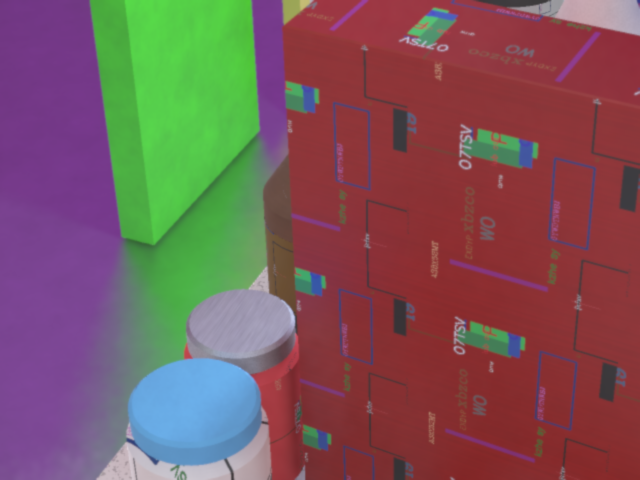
From the camera, how far is the point at [499, 100]? Measure in cm. Number only. Answer: 58.6
How far does the jar at [198, 424] lie from the point of view of this shot? Measure in cm. Number only. Answer: 67.0
Which one is closer to the lens, the point at [467, 463] or the point at [29, 183], in this image? Answer: point at [467, 463]
Based on this photo, what's the distance between the jar at [198, 424] and the point at [499, 100]? Measure in cm. Number only. Answer: 20.9
Camera-to-point at [101, 470] range? Measure in cm. Number only. Answer: 175.5
